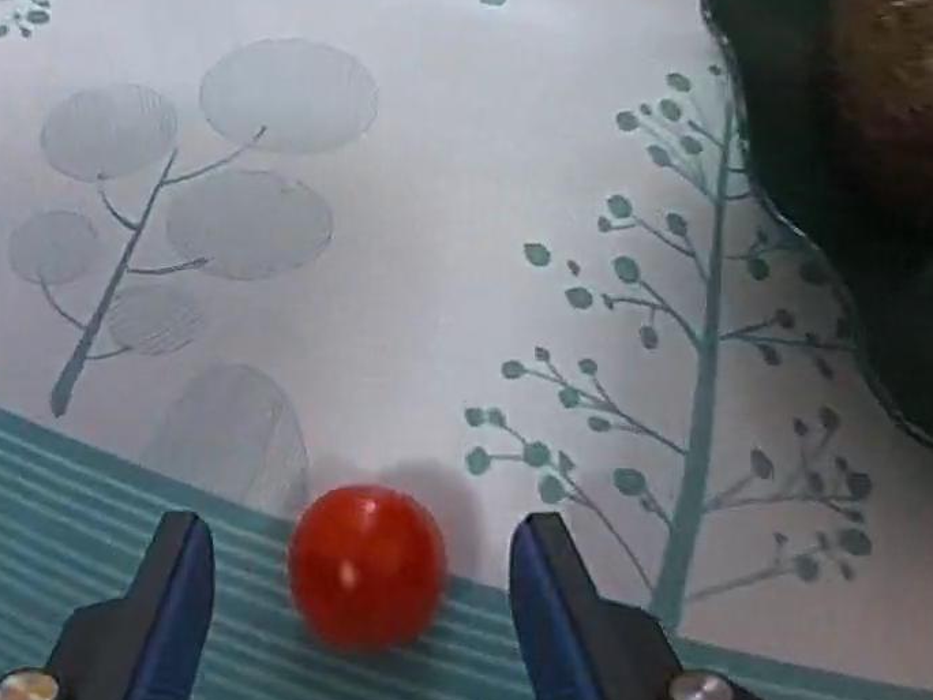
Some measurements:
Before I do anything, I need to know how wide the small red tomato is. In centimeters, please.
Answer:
2.6
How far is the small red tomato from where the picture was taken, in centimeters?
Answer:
12.5
